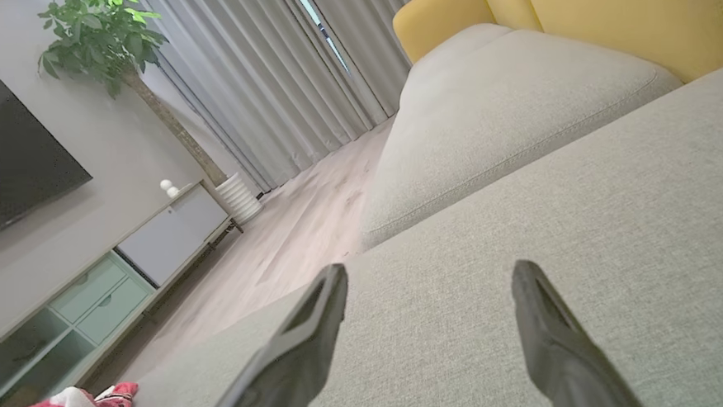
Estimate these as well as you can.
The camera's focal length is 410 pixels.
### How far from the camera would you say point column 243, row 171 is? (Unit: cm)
440.0 centimetres

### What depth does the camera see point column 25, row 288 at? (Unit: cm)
233.2 centimetres

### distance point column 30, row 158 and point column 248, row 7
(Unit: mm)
2054 millimetres

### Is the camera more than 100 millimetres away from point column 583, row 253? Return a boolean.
true

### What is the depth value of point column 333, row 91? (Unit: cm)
392.0 centimetres

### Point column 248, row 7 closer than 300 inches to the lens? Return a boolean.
true

